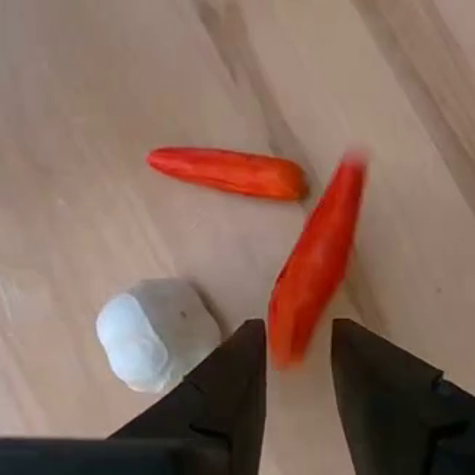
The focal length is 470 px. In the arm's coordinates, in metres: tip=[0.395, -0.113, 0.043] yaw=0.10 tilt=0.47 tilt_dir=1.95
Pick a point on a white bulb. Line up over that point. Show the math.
White bulb: pixel (155, 333)
Going straight down, the gripper lands at: (309, 338)
Gap right in the picture ≈ -0.042 m
Gap up in the picture ≈ 0.002 m
Picture right, in the arm's axes = (cos(yaw), sin(yaw)) = (cos(0.10), sin(0.10)) = (0.995, 0.100)
Picture up, in the arm's axes = (-sin(yaw), cos(yaw)) = (-0.100, 0.995)
Move = gap right × picture right + gap up × picture up = -0.042 × (0.995, 0.100) + 0.002 × (-0.100, 0.995) = (-0.042, -0.002) m
Target = tip + move = (0.395, -0.113) + (-0.042, -0.002) = (0.353, -0.115) m
Distance to move = √((-0.042)² + (-0.002)²) = 0.042 m
Already lined up (within 0.02 m)? 0.042 ≥ 0.02, so no
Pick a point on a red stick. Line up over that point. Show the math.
Red stick: pixel (316, 261)
Going straight down, the gripper lands at: (309, 338)
Gap right in the picture ≈ 0.002 m
Gap up in the picture ≈ 0.024 m
Picture right, in the arm's axes = (cos(yaw), sin(yaw)) = (cos(0.10), sin(0.10)) = (0.995, 0.100)
Picture up, in the arm's axes = (-sin(yaw), cos(yaw)) = (-0.100, 0.995)
Move = gap right × picture right + gap up × picture up = 0.002 × (0.995, 0.100) + 0.024 × (-0.100, 0.995) = (0.000, 0.024) m
Target = tip + move = (0.395, -0.113) + (0.000, 0.024) = (0.395, -0.089) m
Distance to move = √(0.000² + 0.024²) = 0.024 m
Already lined up (within 0.02 m)? 0.024 ≥ 0.02, so no
